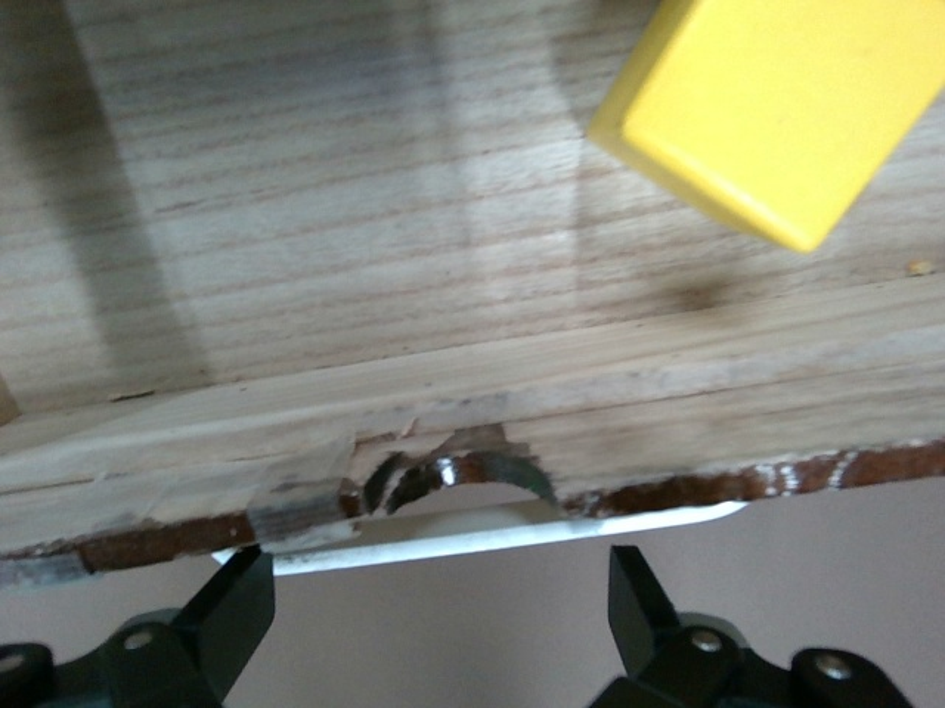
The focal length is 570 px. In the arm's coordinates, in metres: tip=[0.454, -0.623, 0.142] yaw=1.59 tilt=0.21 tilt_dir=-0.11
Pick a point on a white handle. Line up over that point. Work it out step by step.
White handle: at (486, 530)
Where the gripper would land: (449, 512)
Gap right in the picture ≈ 0.013 m
Gap up in the picture ≈ 0.009 m, ignoring height (the point only appears below the landing spot because of the viewpoint)
Picture right, in the arm's axes = (cos(yaw), sin(yaw)) = (cos(1.59), sin(1.59)) = (-0.019, 1.000)
Picture up, in the arm's axes = (-sin(yaw), cos(yaw)) = (-1.000, -0.019)
Move = gap right × picture right + gap up × picture up = 0.013 × (-0.019, 1.000) + 0.009 × (-1.000, -0.019) = (-0.009, 0.013) m
Target = tip + move = (0.454, -0.623) + (-0.009, 0.013) = (0.445, -0.610) m
Length of the move = √((-0.009)² + 0.013²) = 0.016 m
Lined up to begin with (within 0.02 m)? 0.016 < 0.02, so yes
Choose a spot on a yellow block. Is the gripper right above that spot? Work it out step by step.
Yellow block: at (767, 118)
Where the gripper would land: (449, 512)
Gap right in the picture ≈ 0.069 m
Gap up in the picture ≈ 0.119 m
Picture right, in the arm's axes = (cos(yaw), sin(yaw)) = (cos(1.59), sin(1.59)) = (-0.019, 1.000)
Picture up, in the arm's axes = (-sin(yaw), cos(yaw)) = (-1.000, -0.019)
Move = gap right × picture right + gap up × picture up = 0.069 × (-0.019, 1.000) + 0.119 × (-1.000, -0.019) = (-0.120, 0.067) m
Target = tip + move = (0.454, -0.623) + (-0.120, 0.067) = (0.334, -0.556) m
Length of the move = √((-0.120)² + 0.067²) = 0.137 m
Lined up (within 0.02 m)? 0.137 ≥ 0.02, so no
